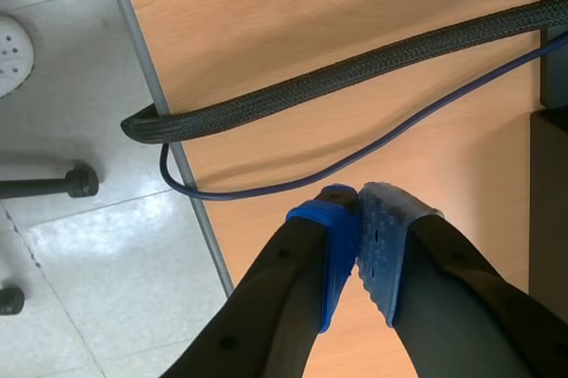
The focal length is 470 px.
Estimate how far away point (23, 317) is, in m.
1.116
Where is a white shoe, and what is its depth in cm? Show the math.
Pixel: (11, 42)
Edges: (9, 17), (10, 91)
Size in the image = √((10 - 9)² + (91 - 17)²) = 74 px
Actual size ≈ 13.5 cm
Depth = focal length × actual size / size in the image = 470 × 13.5 / 74 = 85.7 cm
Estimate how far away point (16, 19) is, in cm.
84.6
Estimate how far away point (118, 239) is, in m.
1.058
